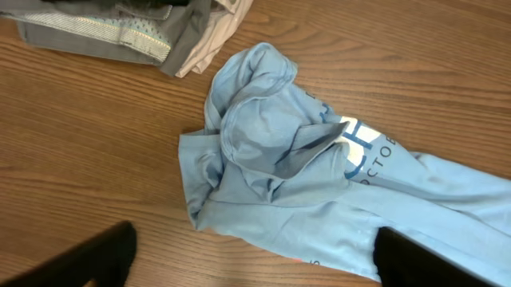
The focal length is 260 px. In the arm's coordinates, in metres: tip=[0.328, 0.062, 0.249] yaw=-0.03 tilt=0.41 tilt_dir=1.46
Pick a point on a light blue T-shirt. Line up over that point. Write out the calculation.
Light blue T-shirt: pixel (300, 179)
Where the gripper would land: (249, 164)
Offset right in the image ≈ 0.065 m
Offset up in the image ≈ -0.021 m
Image right, in the arm's axes = (cos(yaw), sin(yaw)) = (cos(-0.03), sin(-0.03)) = (1.000, -0.030)
Image up, in the arm's axes = (-sin(yaw), cos(yaw)) = (0.030, 1.000)
Move = offset right × image right + offset up × image up = 0.065 × (1.000, -0.030) + (-0.021) × (0.030, 1.000) = (0.064, -0.023) m
Goal = tip + move = (0.328, 0.062) + (0.064, -0.023) = (0.392, 0.039) m
Length of the move = √(0.064² + (-0.023)²) = 0.068 m
Lined up before the move (within 0.02 m)? 0.068 ≥ 0.02, so no
